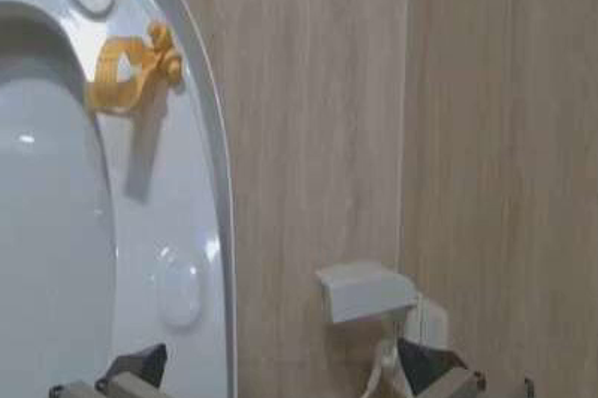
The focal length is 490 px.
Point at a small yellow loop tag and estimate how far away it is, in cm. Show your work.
Position in the image: (109, 96)
Edge pixels: (85, 91), (175, 49)
Apparent size = sqrt((175 - 85)^2 + (91 - 49)^2) = 99 px
Actual size ≈ 7.1 cm
Distance from the camera = focal length * actual size / apparent size = 490 * 7.1 / 99 = 35.1 cm
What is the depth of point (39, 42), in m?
0.414
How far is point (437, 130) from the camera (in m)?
0.720
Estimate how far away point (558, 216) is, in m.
0.476
